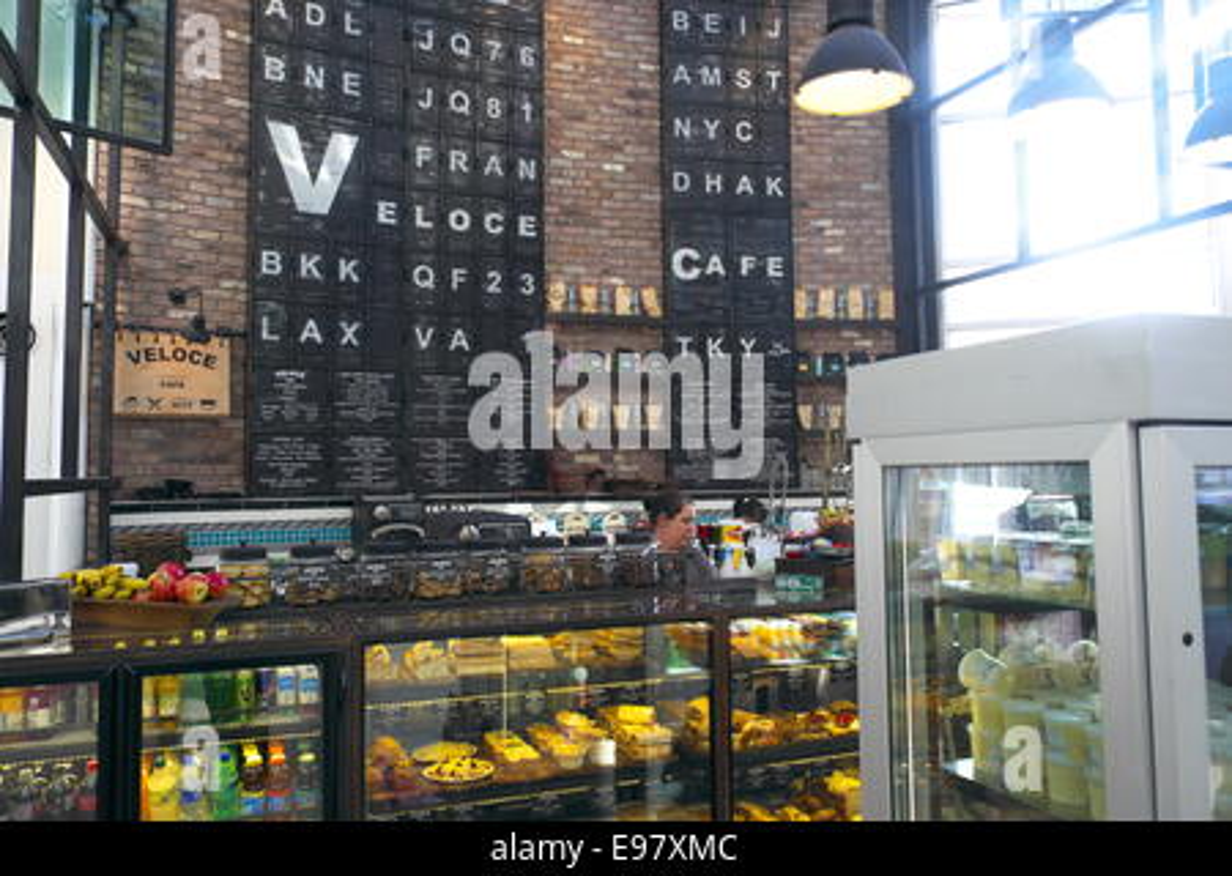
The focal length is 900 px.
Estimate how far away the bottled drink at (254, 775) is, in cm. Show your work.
Edges: (254, 742), (254, 818)
Real size ≈ 24.8 cm
Apparent size = 818 - 742 = 76 px
Distance from the camera = focal length · real size / apparent size = 900 · 24.8 / 76 = 293.7 cm
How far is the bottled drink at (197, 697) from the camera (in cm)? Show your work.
Edges: (189, 674), (197, 725)
Real size ≈ 16.3 cm
Apparent size = √((197 - 189)² + (725 - 674)²) = 52 px
Distance from the camera = focal length · real size / apparent size = 900 · 16.3 / 52 = 282.1 cm
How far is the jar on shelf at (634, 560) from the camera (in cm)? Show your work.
Edges: (633, 533), (634, 587)
Real size ≈ 21.8 cm
Apparent size = √((634 - 633)² + (587 - 533)²) = 54 px
Distance from the camera = focal length · real size / apparent size = 900 · 21.8 / 54 = 363.3 cm
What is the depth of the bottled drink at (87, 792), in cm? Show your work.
Edges: (88, 757), (87, 819)
Real size ≈ 18.2 cm
Apparent size = √((88 - 87)² + (819 - 757)²) = 62 px
Distance from the camera = focal length · real size / apparent size = 900 · 18.2 / 62 = 264.2 cm
